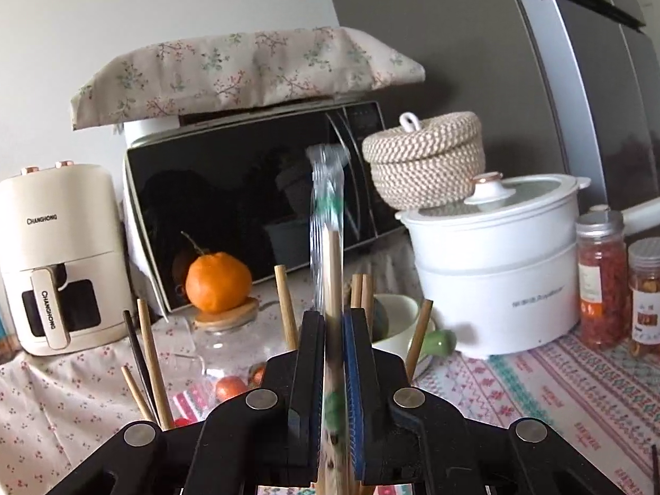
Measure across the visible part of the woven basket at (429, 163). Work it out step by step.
Actual size: about 15.6 cm
Edges: (370, 165), (483, 152)
Apparent size = sqrt((483 - 370)^2 + (165 - 152)^2) = 114 px
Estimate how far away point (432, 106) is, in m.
0.841
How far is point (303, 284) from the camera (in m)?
0.667
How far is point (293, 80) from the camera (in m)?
0.611
